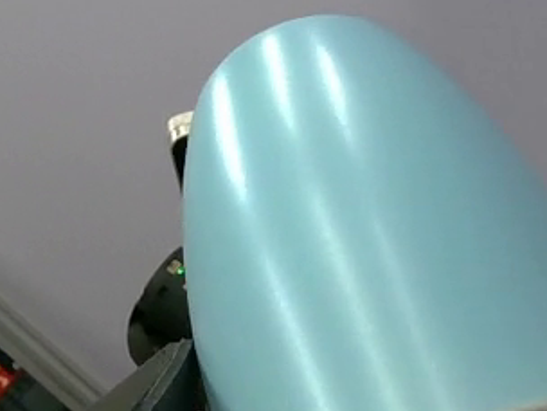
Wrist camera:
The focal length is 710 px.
Say which is more distant from the camera: the point at (290, 222) or the point at (159, 173).
Answer: point at (159, 173)
Tell me the distance from the viewpoint to the point at (8, 85). (Unit: millimetres)
Answer: 734
Checking: how far is the point at (387, 350) from the point at (8, 85)? (Unit: millimetres)
Answer: 707
dist the point at (170, 33) to the point at (481, 42)? (Unit: millimetres)
Answer: 290
Not the pixel distance, the real one: how far is the point at (159, 173) from the point at (290, 222)? (Unit: millimetres)
Answer: 625
Estimate how far from the lens the point at (220, 220) is. (Unit: millimetres)
Answer: 134
What's the depth of the point at (387, 350) in this frame? (Unit: millimetres)
Answer: 101
